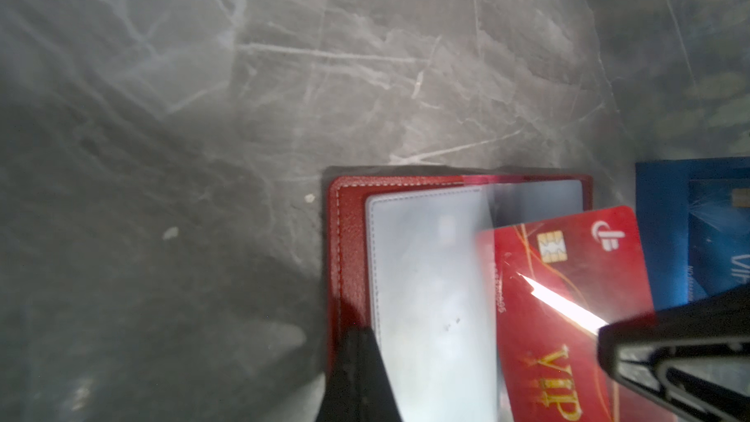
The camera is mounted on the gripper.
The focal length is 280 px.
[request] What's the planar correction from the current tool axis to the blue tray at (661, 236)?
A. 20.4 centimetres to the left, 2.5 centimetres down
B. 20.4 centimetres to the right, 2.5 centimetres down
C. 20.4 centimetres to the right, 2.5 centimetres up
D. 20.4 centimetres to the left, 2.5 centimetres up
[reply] B
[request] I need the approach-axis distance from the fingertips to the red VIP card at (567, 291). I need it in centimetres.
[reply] 1.8 centimetres
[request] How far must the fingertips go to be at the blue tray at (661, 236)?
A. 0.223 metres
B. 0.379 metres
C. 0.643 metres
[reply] A
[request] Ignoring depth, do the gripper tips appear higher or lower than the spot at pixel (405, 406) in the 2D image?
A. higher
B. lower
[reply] A
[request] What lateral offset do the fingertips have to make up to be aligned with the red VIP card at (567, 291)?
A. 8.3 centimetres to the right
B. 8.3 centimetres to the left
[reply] A
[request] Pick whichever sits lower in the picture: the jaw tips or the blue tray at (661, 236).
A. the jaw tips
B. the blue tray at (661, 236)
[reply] A
